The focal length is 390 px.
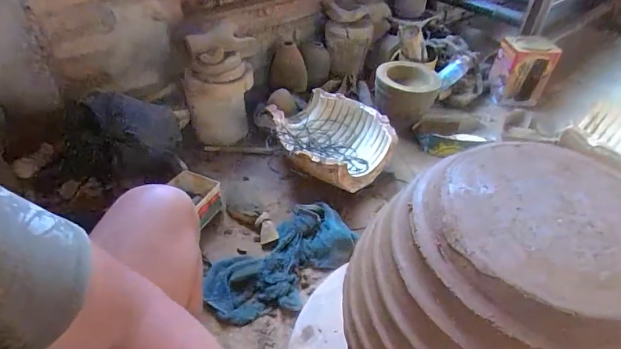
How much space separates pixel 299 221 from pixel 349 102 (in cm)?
44.8

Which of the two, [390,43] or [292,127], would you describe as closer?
[292,127]

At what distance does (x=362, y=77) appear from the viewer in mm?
1445

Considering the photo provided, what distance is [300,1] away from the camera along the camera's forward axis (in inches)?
52.20

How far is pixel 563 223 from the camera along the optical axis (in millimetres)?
279

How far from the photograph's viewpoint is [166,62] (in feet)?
3.72

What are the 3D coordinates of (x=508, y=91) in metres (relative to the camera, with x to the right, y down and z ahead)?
(0.741, -0.312, 1.452)

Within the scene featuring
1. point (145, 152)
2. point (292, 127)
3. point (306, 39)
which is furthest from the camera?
point (306, 39)

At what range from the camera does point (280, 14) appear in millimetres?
1319

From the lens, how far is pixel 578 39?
182.0 centimetres

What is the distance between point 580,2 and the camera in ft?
5.81

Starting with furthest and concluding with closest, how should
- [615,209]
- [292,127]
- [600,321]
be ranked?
[292,127] > [615,209] > [600,321]

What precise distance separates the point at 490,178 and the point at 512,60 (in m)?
1.32

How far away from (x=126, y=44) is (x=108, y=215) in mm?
771

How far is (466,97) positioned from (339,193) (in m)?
0.73

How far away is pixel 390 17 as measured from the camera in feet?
5.04

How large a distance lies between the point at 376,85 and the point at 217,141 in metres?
0.56

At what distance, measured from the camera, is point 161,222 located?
20.19 inches

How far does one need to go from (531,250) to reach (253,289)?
0.68 m

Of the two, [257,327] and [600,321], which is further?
[257,327]

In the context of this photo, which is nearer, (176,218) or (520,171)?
(520,171)

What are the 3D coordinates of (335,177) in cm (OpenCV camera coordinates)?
(6.6, 0.9, 103.2)

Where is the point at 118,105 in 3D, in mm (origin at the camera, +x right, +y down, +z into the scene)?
(-519, -187, 1044)
